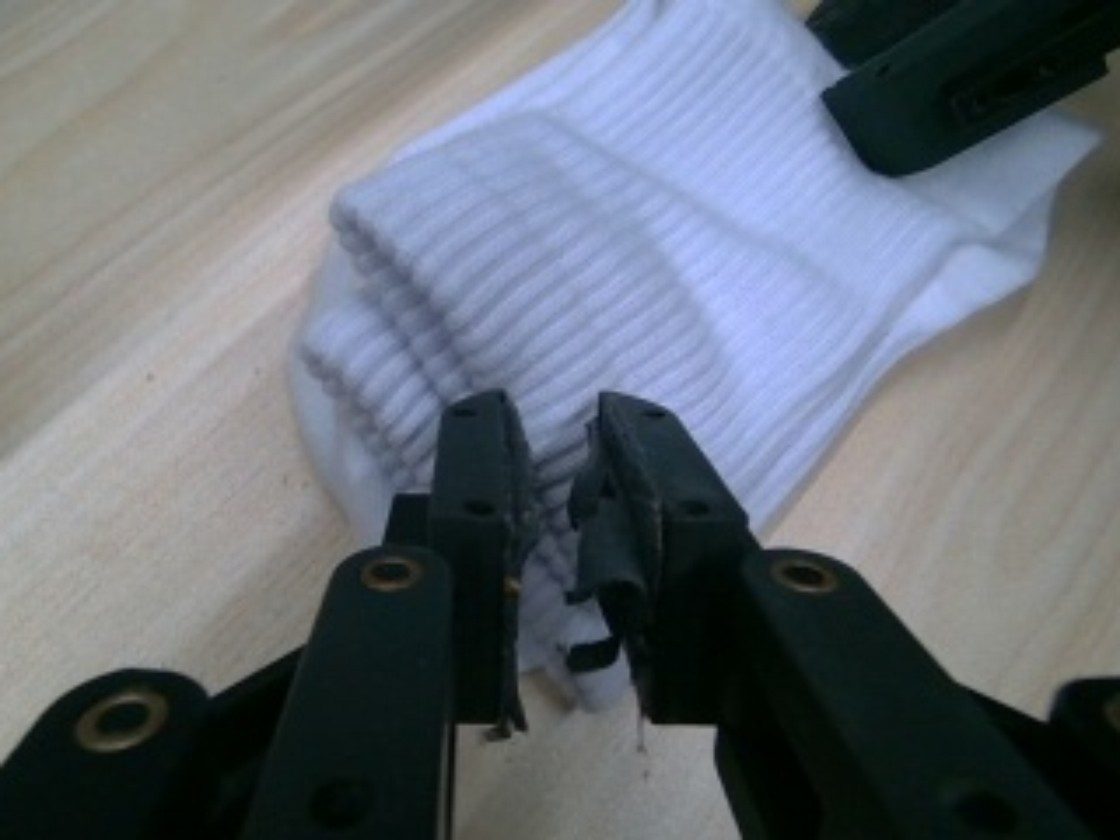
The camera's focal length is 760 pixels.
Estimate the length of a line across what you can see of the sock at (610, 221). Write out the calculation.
Real size ≈ 9.0 cm
Edges: (485, 99), (834, 442)
Apparent size = √((834 − 485)² + (442 − 99)²) = 489 px
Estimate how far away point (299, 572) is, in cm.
12.2
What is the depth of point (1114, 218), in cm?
17.6
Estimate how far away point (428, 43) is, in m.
0.166
